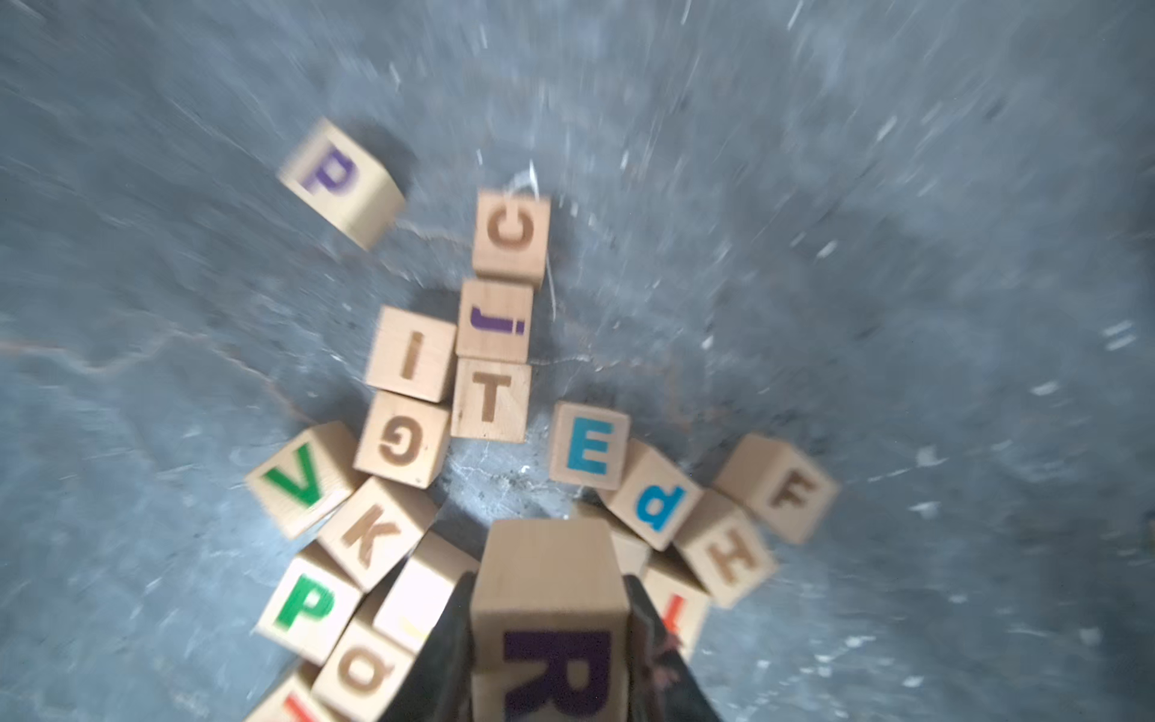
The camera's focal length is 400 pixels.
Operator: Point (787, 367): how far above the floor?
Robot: Its height is 0.0 centimetres.
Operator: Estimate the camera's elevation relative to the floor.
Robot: The camera is at 19.4 centimetres.
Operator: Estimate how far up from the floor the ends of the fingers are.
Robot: I'd estimate 9.8 centimetres.
